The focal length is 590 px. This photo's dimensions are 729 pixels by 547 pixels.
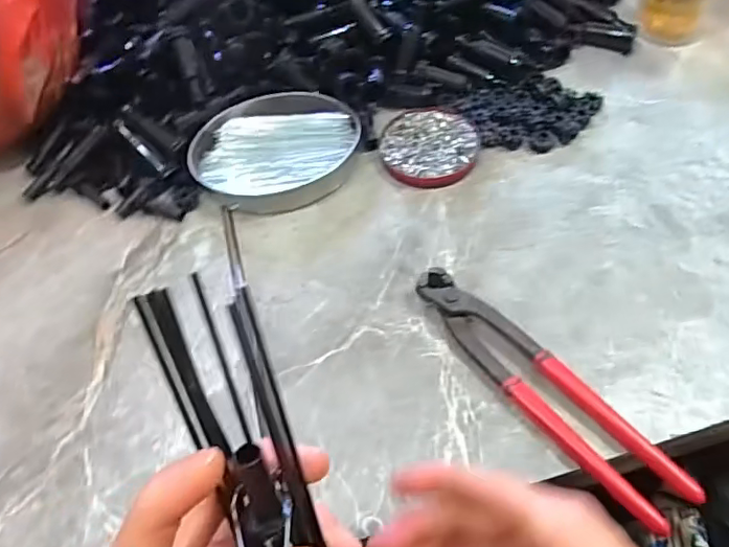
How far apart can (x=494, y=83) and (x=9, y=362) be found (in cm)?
43.5

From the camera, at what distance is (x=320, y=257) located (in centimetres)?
43.8

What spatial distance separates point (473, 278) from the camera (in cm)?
41.3

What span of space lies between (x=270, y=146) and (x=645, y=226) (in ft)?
0.98

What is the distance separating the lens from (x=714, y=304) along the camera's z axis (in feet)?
1.27

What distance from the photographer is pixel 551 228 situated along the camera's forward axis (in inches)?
17.02

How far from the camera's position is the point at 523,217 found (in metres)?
0.44

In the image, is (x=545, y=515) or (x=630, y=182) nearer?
(x=545, y=515)

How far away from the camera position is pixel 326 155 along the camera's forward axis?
48.3 centimetres

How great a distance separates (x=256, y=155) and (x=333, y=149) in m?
0.06

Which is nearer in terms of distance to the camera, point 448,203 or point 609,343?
point 609,343

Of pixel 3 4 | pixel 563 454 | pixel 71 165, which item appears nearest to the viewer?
pixel 563 454

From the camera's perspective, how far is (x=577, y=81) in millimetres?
526

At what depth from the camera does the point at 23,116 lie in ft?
1.57

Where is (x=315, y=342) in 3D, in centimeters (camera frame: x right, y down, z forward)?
(-3.3, 4.6, 39.6)

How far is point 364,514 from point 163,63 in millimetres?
382

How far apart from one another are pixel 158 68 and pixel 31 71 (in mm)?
99

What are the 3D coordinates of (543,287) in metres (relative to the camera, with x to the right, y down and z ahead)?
(0.124, 0.009, 0.406)

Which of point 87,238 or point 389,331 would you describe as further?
point 87,238

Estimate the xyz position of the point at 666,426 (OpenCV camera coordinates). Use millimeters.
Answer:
(178, 90, 345)

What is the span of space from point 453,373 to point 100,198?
12.49 inches

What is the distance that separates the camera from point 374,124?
1.635 ft

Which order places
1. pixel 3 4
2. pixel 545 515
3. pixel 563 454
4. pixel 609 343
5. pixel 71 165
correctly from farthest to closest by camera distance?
pixel 71 165 → pixel 3 4 → pixel 609 343 → pixel 563 454 → pixel 545 515
